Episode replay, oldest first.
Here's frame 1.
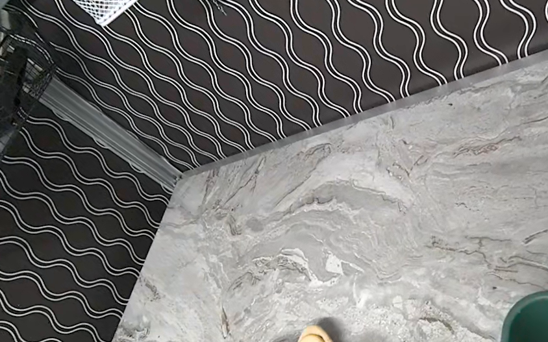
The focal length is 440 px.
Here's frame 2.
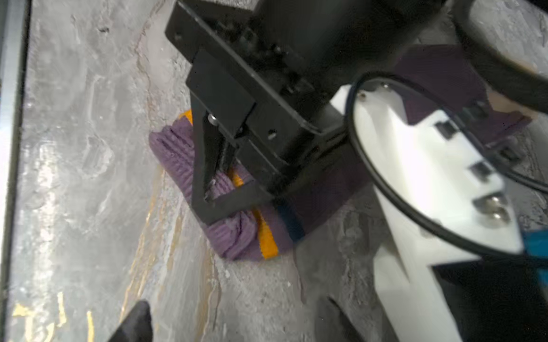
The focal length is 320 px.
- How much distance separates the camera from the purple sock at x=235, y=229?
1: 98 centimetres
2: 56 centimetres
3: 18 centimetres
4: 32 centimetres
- 3
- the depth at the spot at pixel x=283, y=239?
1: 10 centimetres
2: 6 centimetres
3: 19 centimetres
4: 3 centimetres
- 3
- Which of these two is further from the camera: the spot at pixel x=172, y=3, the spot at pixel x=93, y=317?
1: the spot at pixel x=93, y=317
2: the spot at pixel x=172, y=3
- 2
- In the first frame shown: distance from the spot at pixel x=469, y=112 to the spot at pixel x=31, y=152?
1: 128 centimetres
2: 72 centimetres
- 2
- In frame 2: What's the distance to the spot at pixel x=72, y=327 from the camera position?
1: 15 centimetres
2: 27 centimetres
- 1
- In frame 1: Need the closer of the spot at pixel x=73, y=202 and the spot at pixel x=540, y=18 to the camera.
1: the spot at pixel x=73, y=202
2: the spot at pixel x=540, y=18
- 2
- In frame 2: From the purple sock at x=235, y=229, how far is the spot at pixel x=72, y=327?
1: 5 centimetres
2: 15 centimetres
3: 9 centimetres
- 3
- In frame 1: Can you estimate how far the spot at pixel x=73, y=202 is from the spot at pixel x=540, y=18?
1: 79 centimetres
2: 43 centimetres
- 1
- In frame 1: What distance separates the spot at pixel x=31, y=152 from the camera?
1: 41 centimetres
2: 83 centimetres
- 2
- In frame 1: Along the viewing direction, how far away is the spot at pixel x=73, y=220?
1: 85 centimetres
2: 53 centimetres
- 1
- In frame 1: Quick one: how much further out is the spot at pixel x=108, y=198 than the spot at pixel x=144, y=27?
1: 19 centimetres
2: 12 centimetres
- 1
